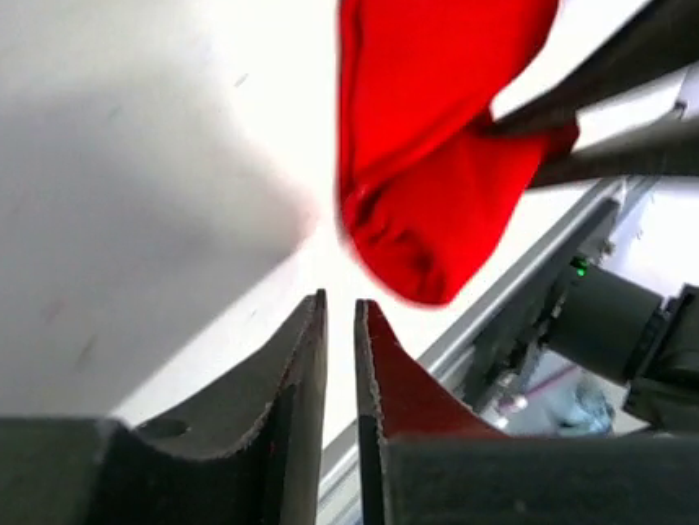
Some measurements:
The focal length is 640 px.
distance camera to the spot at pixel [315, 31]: 13.9 cm
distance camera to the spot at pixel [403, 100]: 16.4 cm
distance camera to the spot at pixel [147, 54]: 10.8 cm
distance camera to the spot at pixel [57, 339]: 12.1 cm
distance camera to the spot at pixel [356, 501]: 29.2 cm
